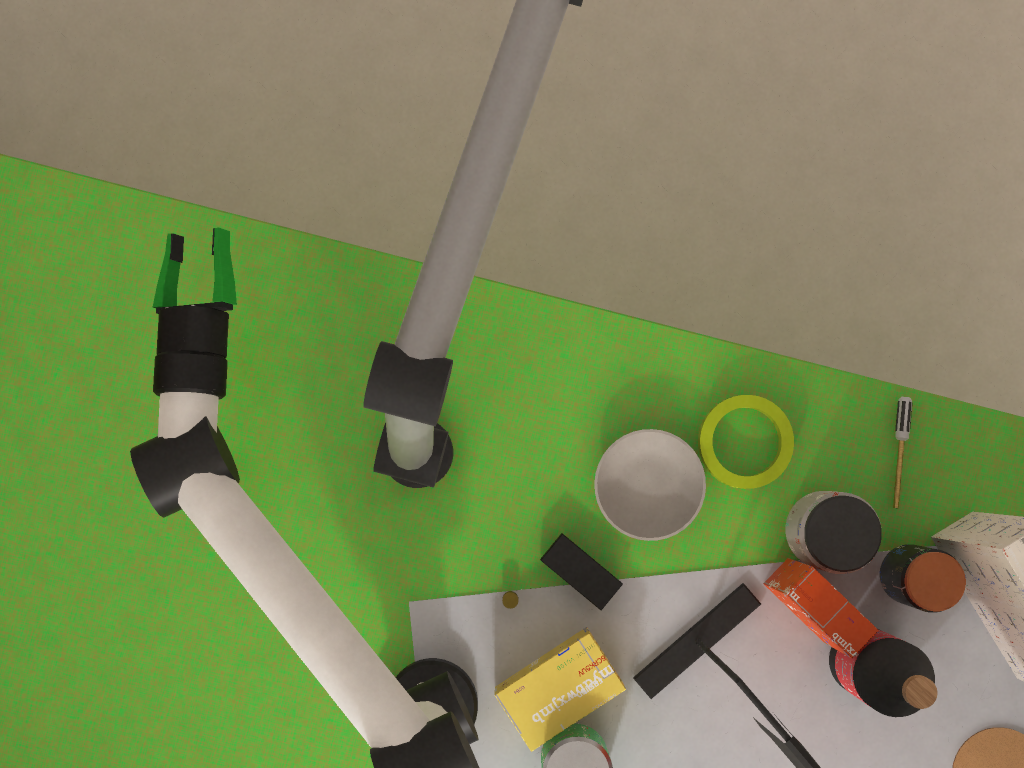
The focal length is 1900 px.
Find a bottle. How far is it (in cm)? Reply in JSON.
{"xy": [887, 675], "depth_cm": 186.9}
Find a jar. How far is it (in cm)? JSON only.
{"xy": [922, 578], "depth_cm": 196.0}
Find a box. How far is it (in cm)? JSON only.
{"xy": [559, 689], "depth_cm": 202.1}
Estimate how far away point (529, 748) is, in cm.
201.9
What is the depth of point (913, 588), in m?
1.960
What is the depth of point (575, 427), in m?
2.111
